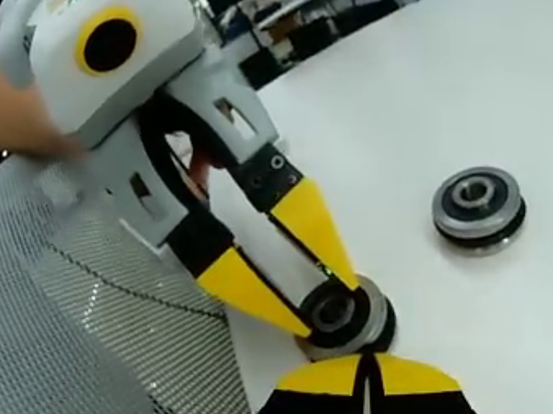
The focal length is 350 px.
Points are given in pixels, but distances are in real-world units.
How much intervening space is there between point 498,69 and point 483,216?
0.186 m

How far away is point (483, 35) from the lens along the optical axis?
0.957 ft

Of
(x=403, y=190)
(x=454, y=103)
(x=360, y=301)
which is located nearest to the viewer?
(x=360, y=301)

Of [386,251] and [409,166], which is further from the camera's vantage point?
[409,166]

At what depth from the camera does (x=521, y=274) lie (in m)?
0.113

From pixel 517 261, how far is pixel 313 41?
120.54 inches

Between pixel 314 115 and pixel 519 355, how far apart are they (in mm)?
302

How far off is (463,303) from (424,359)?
0.028 meters

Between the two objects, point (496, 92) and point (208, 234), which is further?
point (496, 92)

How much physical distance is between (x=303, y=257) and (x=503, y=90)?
0.619 feet

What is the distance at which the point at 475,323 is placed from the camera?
0.113 meters

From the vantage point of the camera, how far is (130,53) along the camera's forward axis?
0.100 meters

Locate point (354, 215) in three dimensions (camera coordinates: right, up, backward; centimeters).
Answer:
(4.6, -0.5, -20.2)

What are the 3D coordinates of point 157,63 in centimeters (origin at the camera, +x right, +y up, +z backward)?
(-4.4, 4.8, -11.0)

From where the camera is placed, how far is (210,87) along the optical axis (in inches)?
5.36

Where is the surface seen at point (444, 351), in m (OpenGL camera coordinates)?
(0.061, -0.057, -0.114)

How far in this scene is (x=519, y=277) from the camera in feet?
0.369

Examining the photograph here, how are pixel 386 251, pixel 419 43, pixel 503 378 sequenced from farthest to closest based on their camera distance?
pixel 419 43
pixel 386 251
pixel 503 378

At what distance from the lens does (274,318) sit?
13.2cm

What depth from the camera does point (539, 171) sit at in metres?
0.139

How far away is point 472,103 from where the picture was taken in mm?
214

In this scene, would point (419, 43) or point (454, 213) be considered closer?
point (454, 213)

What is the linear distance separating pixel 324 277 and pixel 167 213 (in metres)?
0.088
